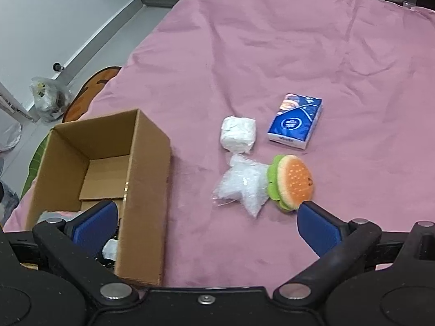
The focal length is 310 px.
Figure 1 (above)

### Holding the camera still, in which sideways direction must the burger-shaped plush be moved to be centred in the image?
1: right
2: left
2

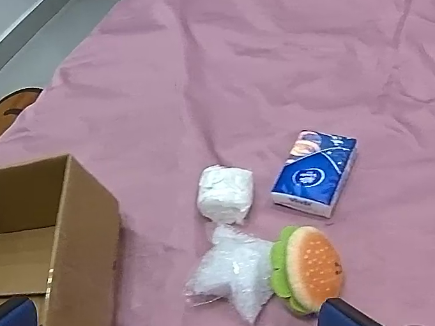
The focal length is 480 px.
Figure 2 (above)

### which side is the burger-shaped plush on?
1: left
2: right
2

